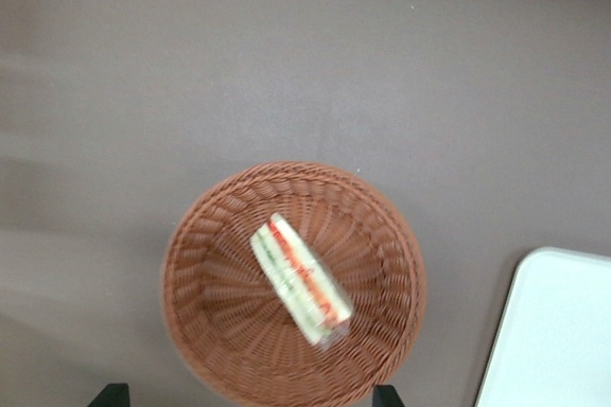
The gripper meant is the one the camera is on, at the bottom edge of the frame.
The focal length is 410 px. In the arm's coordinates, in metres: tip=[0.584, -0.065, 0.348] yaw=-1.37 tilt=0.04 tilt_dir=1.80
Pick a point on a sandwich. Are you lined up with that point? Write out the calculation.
Sandwich: at (302, 277)
Where the gripper would land: (281, 266)
Error right in the picture ≈ 0.022 m
Error up in the picture ≈ -0.009 m
Picture right, in the arm's axes = (cos(yaw), sin(yaw)) = (cos(-1.37), sin(-1.37)) = (0.199, -0.980)
Picture up, in the arm's axes = (-sin(yaw), cos(yaw)) = (0.980, 0.199)
Move = error right × picture right + error up × picture up = 0.022 × (0.199, -0.980) + (-0.009) × (0.980, 0.199) = (-0.004, -0.023) m
New position = tip + move = (0.584, -0.065) + (-0.004, -0.023) = (0.580, -0.088) m
Length of the move = √((-0.004)² + (-0.023)²) = 0.023 m
Lined up (within 0.02 m)? 0.023 ≥ 0.02, so no
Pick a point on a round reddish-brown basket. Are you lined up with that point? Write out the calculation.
Round reddish-brown basket: at (197, 318)
Where the gripper would land: (281, 266)
Error right in the picture ≈ -0.105 m
Error up in the picture ≈ -0.075 m
Picture right, in the arm's axes = (cos(yaw), sin(yaw)) = (cos(-1.37), sin(-1.37)) = (0.199, -0.980)
Picture up, in the arm's axes = (-sin(yaw), cos(yaw)) = (0.980, 0.199)
Move = error right × picture right + error up × picture up = -0.105 × (0.199, -0.980) + (-0.075) × (0.980, 0.199) = (-0.094, 0.088) m
New position = tip + move = (0.584, -0.065) + (-0.094, 0.088) = (0.490, 0.023) m
Length of the move = √((-0.094)² + 0.088²) = 0.129 m
Lined up (within 0.02 m)? 0.129 ≥ 0.02, so no
